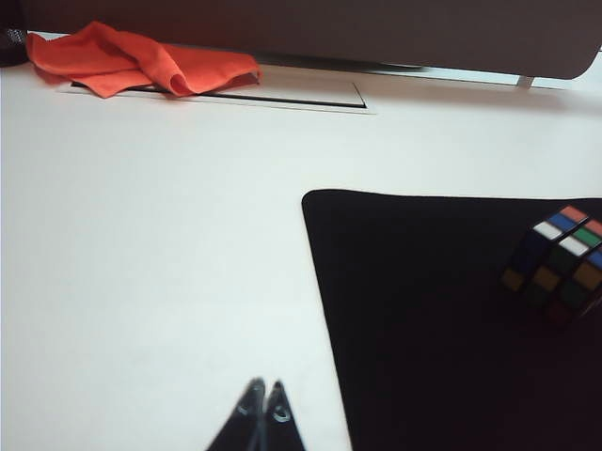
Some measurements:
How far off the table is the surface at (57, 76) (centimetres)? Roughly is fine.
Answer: 0
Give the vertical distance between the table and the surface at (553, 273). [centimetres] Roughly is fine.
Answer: 4
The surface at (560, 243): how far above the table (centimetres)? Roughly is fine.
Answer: 6
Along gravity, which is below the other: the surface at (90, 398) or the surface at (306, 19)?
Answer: surface at (90, 398)
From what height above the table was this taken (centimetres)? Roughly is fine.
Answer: 23
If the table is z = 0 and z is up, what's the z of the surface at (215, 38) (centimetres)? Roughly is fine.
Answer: 3
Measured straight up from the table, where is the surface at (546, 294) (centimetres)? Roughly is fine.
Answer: 2
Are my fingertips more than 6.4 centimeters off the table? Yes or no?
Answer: yes
